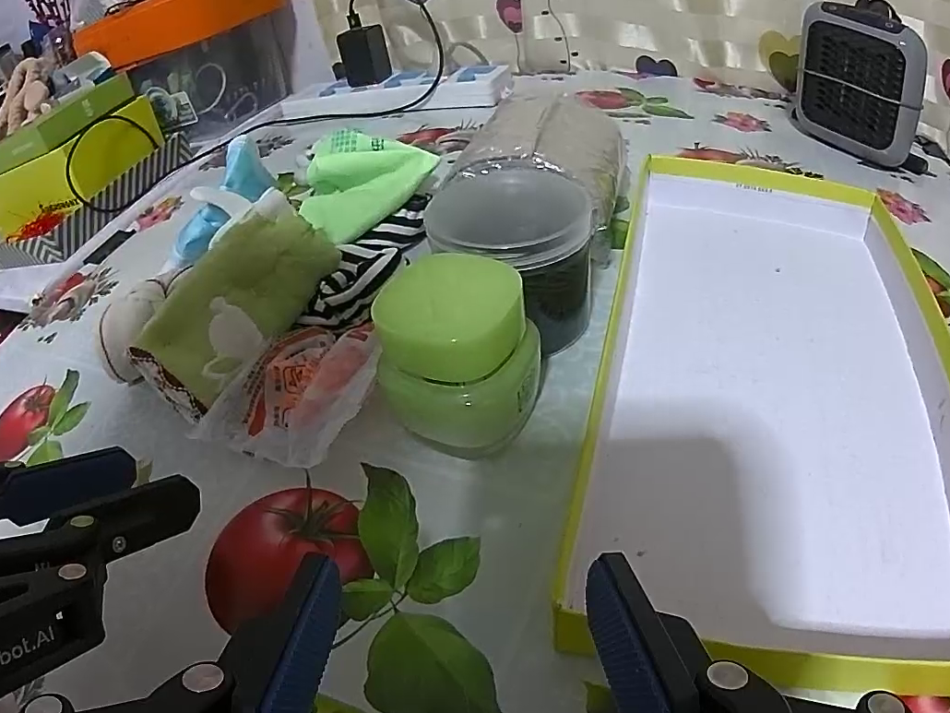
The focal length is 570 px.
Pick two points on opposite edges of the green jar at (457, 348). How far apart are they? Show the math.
Physical size ≈ 7.3 cm
Endpoints: (449, 253), (467, 456)
Size in the image = √((467 − 449)² + (456 − 253)²) = 204 px
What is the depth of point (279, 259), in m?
0.25
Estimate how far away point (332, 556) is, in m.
0.20
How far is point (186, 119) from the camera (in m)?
0.60
